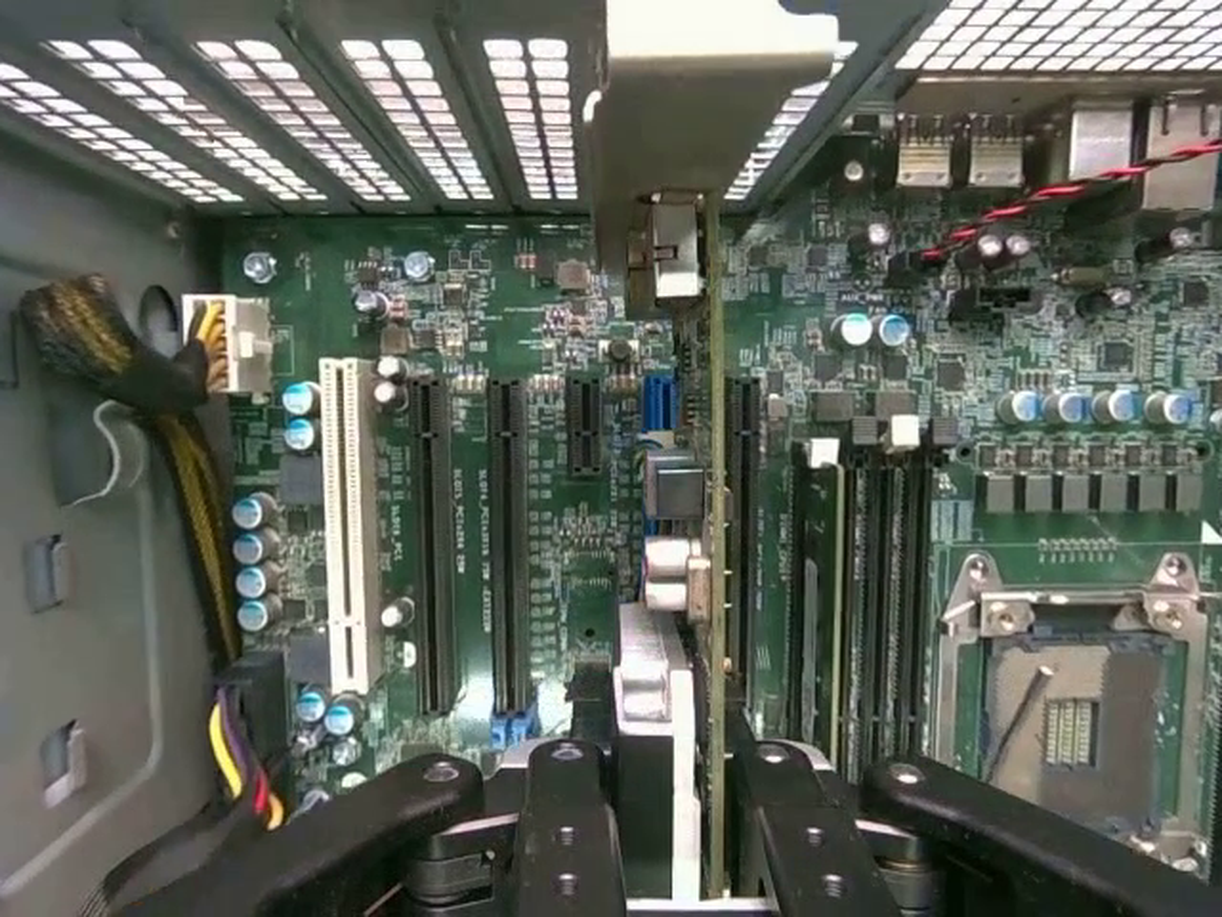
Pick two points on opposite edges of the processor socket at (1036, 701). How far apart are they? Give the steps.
Actual span: about 7.9 cm
Opposite edges: (935, 699), (1208, 706)
Apparent span = sqrt((1208 - 935)^2 + (706 - 699)^2) = 273 px
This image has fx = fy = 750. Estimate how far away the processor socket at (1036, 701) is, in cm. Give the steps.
Distance = focal length * actual span / apparent span = 750 * 7.9 / 273 = 21.7 cm
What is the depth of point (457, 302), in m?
0.198
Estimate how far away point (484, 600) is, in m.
0.205
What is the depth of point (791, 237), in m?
0.200
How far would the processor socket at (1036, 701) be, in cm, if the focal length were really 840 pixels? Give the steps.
Distance = focal length * actual span / apparent span = 840 * 7.9 / 273 = 24.3 cm
